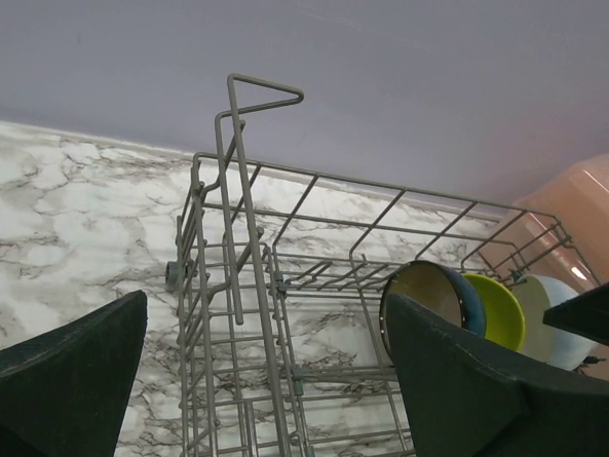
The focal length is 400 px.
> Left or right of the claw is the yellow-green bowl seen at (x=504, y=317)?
right
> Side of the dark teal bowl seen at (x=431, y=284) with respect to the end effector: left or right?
right
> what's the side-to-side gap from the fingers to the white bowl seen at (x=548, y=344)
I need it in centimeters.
right 28.7 centimeters
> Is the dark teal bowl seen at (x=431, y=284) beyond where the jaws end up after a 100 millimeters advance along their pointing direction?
yes
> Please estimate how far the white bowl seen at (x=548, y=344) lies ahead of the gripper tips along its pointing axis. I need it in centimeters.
roughly 11.3 centimeters
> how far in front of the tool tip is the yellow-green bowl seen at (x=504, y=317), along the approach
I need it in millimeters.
roughly 144 millimeters
